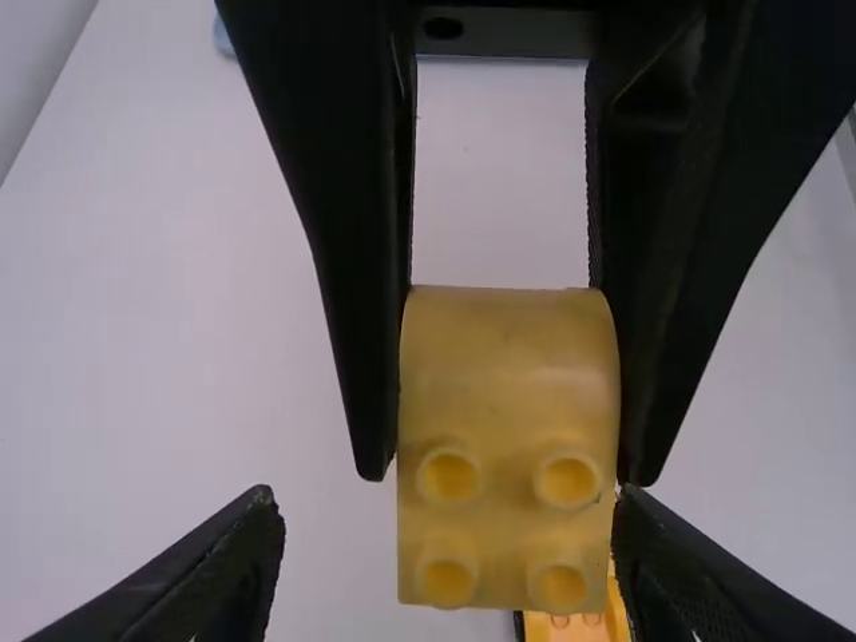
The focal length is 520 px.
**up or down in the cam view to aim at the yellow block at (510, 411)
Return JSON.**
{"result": "up"}

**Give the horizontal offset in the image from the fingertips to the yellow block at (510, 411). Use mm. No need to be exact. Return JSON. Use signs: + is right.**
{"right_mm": 9}

